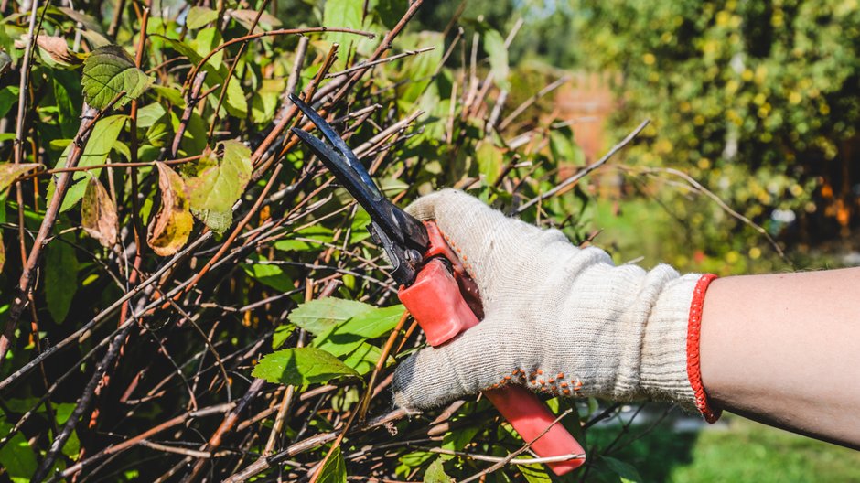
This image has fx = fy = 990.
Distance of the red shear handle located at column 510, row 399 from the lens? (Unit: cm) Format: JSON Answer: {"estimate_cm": 47.8}
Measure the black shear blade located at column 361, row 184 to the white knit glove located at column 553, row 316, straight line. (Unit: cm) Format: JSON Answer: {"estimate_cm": 11.0}
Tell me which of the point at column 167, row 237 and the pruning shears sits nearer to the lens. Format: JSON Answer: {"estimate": "point at column 167, row 237"}
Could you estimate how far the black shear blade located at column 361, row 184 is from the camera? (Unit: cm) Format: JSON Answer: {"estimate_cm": 46.2}
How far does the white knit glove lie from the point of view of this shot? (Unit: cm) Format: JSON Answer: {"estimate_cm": 47.1}
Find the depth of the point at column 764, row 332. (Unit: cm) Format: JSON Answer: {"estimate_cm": 44.4}
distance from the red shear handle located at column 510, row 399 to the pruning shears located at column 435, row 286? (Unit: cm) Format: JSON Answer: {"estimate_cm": 6.6}
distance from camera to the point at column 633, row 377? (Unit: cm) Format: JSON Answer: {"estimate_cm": 46.8}
